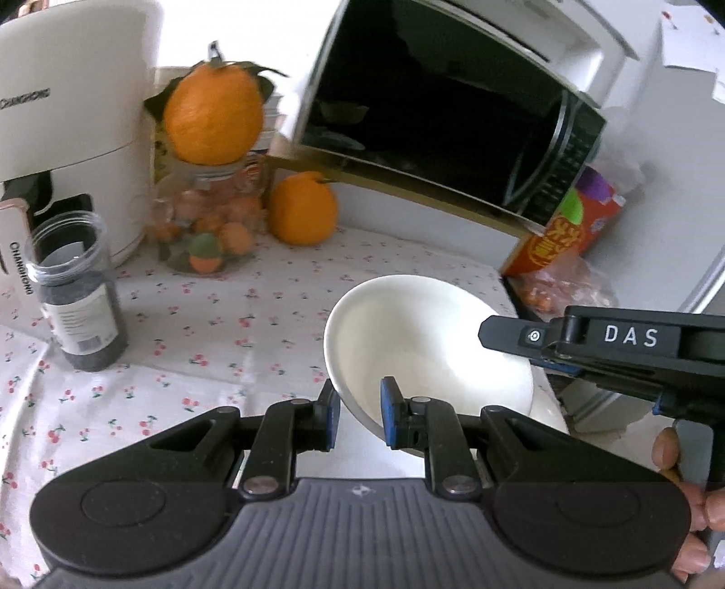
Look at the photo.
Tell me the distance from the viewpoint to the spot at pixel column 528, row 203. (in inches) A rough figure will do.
Approximately 20 inches.

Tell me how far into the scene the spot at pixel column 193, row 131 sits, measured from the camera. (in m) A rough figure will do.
Approximately 0.23 meters.

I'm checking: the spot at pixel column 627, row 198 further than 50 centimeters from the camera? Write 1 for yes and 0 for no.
1

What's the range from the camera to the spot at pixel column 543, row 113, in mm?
Approximately 385 millimeters.

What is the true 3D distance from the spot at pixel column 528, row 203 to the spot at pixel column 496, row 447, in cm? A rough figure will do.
Approximately 53 centimeters.

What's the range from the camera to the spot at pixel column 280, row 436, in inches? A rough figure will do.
Approximately 3 inches.

